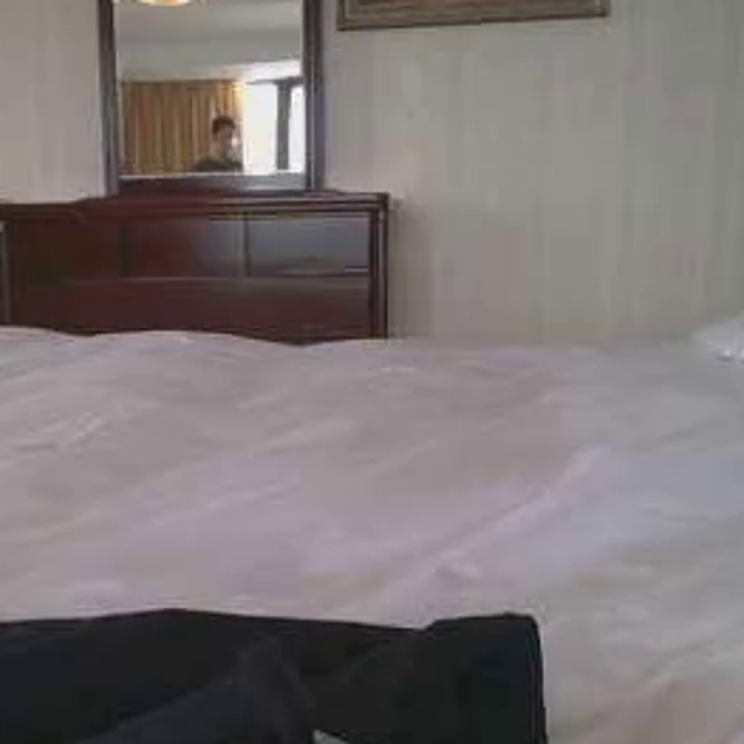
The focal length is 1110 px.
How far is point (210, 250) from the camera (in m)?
3.185
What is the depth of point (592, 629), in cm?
47.5
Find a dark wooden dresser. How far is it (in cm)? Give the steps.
Position in the image: (258, 264)
Edges: (0, 262), (385, 268)
Size in the image = sqrt((385 - 0)^2 + (268 - 262)^2) = 385 px
Physical size: about 113.8 cm
Distance = focal length * physical size / size in the image = 1110 * 113.8 / 385 = 328.1 cm
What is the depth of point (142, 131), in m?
3.575
